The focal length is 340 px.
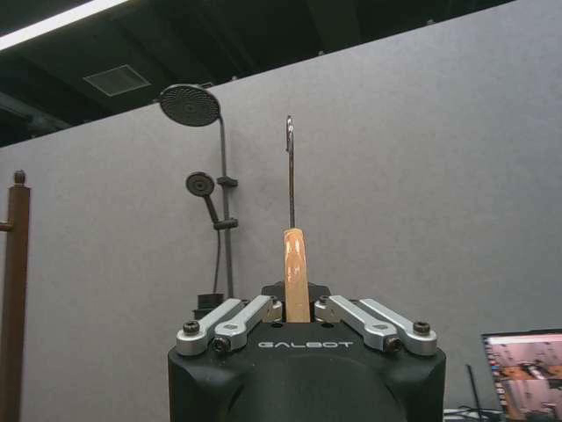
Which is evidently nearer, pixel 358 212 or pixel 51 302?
pixel 358 212

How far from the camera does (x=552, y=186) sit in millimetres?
1168

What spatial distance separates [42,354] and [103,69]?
9.967ft

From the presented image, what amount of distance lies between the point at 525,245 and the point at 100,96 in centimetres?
445.8

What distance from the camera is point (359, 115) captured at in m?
1.430

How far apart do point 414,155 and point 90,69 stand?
144.36 inches

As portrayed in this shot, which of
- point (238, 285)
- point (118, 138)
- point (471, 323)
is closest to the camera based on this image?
point (471, 323)

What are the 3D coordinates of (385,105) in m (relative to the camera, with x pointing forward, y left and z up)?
(1.402, -0.444, 0.442)

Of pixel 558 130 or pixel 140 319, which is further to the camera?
pixel 140 319

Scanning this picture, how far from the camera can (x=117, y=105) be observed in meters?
4.260

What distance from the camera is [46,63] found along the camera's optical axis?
344.6 centimetres

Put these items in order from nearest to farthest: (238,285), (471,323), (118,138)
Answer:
(471,323) < (238,285) < (118,138)

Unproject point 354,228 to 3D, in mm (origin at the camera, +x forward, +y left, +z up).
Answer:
(1359, -306, -57)

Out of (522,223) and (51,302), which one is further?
(51,302)

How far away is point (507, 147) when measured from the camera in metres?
1.233

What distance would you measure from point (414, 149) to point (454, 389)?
875 millimetres

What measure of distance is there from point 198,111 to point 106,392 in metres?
1.353

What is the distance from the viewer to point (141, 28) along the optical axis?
312.4 cm

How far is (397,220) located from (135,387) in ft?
4.466

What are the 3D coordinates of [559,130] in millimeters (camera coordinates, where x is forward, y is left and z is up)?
(1189, -989, 291)

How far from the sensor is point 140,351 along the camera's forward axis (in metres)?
1.571

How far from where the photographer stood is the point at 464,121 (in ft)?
4.244

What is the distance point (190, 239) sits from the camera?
1.585 m
